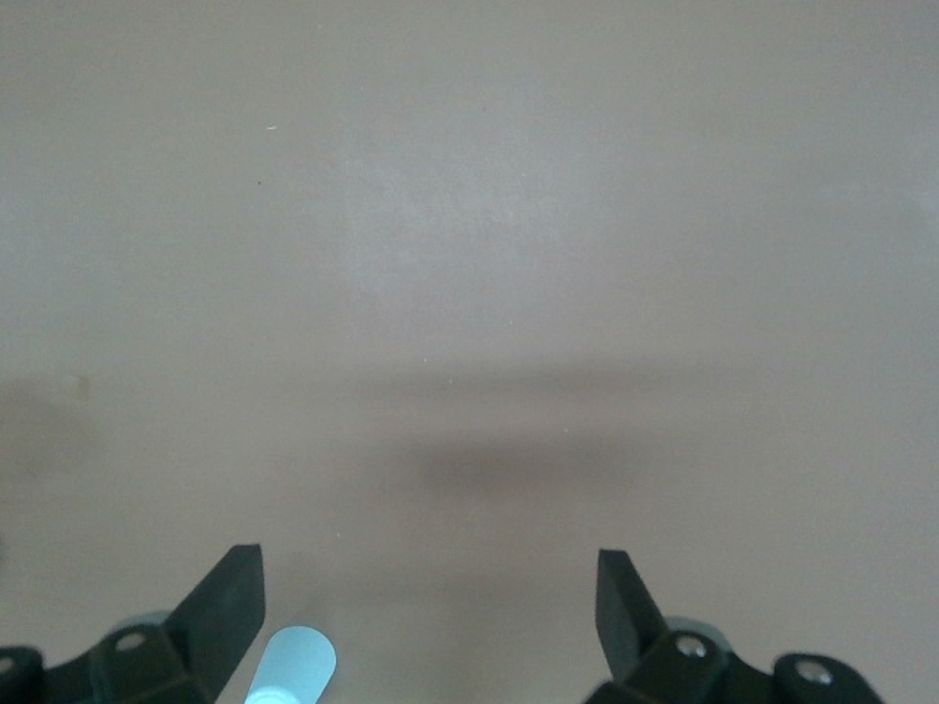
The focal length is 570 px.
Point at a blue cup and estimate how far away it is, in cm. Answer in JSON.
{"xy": [294, 663], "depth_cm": 55.0}
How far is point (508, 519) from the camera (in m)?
0.58
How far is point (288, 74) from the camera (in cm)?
52.0
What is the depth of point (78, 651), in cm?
60.5
